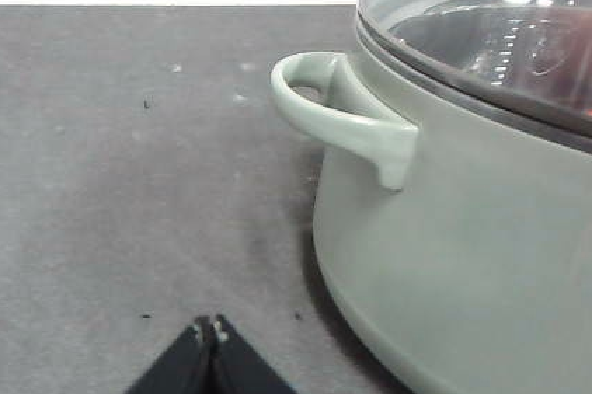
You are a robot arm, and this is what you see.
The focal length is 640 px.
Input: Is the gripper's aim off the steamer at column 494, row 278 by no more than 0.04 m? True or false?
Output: false
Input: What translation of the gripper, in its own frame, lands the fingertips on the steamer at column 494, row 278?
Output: 0.092 m to the right, 0.022 m down and 0.071 m forward
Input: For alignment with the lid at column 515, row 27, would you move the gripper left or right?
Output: right
